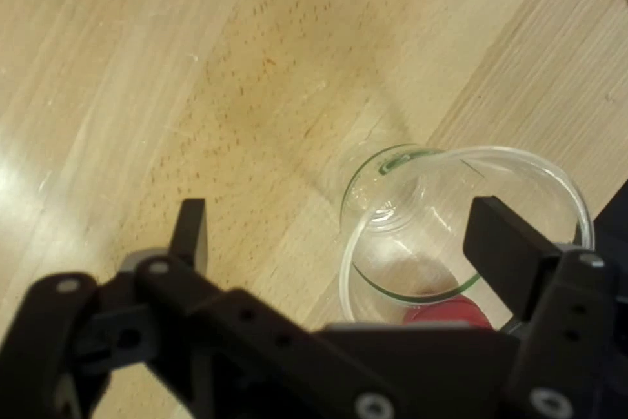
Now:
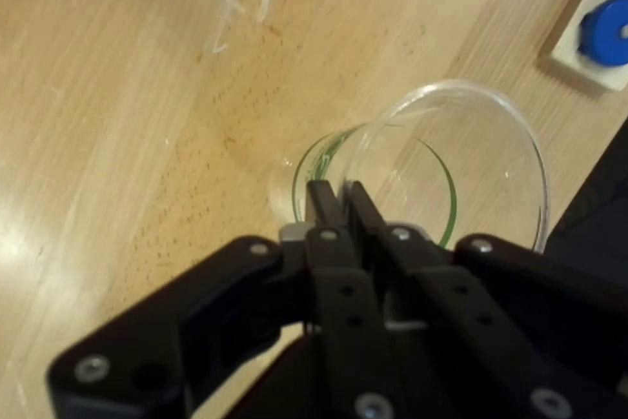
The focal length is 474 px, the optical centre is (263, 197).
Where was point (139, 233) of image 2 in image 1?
[157, 164]
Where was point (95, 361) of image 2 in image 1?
on the gripper
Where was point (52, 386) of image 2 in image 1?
on the gripper
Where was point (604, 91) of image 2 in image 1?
out of view
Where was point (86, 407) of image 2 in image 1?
on the gripper
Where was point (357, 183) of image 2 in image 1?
moved
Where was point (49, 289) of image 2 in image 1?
[52, 221]
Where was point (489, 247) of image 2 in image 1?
on the gripper
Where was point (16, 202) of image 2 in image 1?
[18, 117]
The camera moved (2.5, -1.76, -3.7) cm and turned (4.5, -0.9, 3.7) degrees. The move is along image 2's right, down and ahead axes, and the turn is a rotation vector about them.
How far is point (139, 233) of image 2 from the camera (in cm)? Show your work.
Match in image 1: (157, 164)
Lens distortion: small
With the camera's turn undone = (157, 164) rotated by (-4.5, 0.9, -3.7) degrees = (164, 208)
Disparity in x = 164 - 139 = 25 px
Pixels from centre = 164 - 263 = -99 px
Depth = (focal length * move right - pixels from centre * move ahead) / disparity = (474 * 2.5 - (-99) * (-3.7)) / 25 = (1185 - 366.3) / 25 = 818.7 / 25 = 32.7 cm
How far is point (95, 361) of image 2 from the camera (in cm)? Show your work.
Match in image 1: it moves with the camera, so can't triangulate
Depth ~ 8.3 cm
